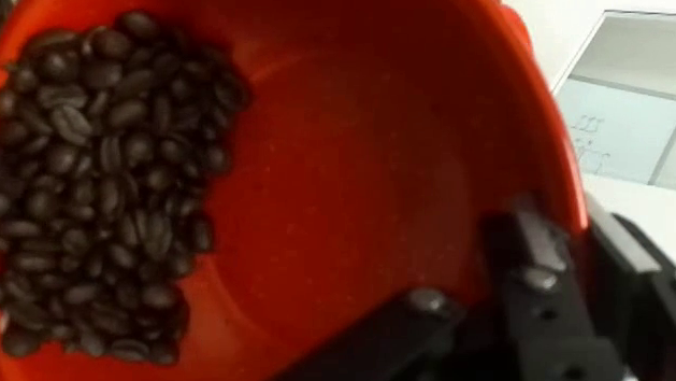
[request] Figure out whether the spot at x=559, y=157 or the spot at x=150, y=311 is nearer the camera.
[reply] the spot at x=559, y=157
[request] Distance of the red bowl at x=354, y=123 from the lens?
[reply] around 8.2 inches
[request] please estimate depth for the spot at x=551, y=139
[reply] around 6.1 inches
